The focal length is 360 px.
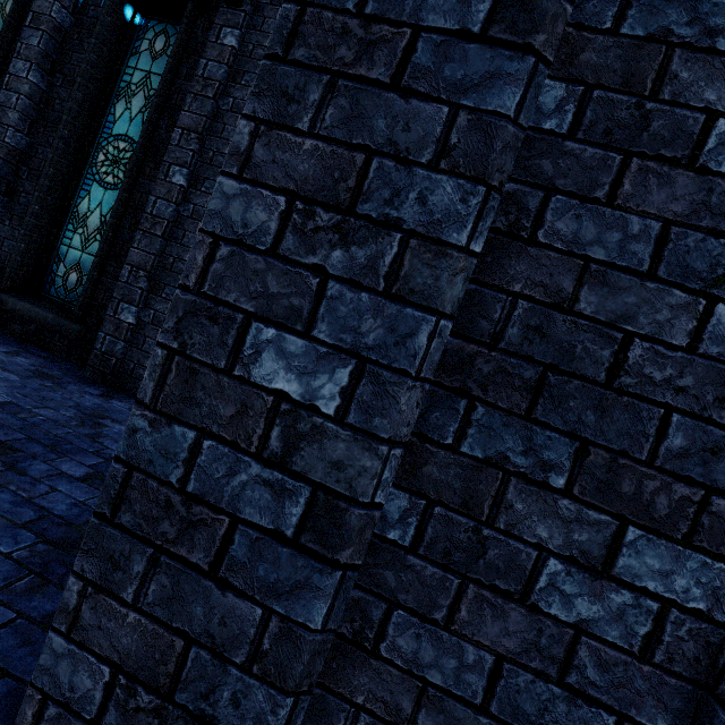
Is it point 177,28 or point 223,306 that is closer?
point 223,306

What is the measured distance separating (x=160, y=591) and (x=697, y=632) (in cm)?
161

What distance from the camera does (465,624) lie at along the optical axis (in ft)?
3.93

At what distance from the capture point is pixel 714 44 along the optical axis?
46.0 inches

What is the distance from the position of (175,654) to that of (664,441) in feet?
5.25

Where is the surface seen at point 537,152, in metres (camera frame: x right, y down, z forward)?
(0.60, -0.72, 1.24)

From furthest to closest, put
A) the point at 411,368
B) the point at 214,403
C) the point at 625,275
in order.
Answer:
the point at 625,275, the point at 214,403, the point at 411,368

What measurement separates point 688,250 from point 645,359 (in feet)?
1.21

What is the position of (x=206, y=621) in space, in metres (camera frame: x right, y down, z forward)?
(-0.45, 0.74, 1.04)

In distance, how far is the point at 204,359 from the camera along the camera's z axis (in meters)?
1.08

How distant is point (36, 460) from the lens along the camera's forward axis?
264 cm

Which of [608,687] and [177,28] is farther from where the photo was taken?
[177,28]

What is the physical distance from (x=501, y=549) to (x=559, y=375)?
23.8 inches

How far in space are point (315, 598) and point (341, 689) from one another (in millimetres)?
550

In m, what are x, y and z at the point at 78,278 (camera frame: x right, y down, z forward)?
(-4.35, -1.30, 5.56)

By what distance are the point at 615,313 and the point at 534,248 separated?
333 mm

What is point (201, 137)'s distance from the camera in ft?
15.7

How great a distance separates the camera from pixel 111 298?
5176 mm

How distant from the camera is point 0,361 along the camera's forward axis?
424 cm

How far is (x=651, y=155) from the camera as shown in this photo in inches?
46.4

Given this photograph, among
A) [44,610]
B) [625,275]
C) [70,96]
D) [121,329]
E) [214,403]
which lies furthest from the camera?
[70,96]

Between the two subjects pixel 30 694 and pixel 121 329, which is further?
pixel 121 329

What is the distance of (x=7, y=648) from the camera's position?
140 centimetres
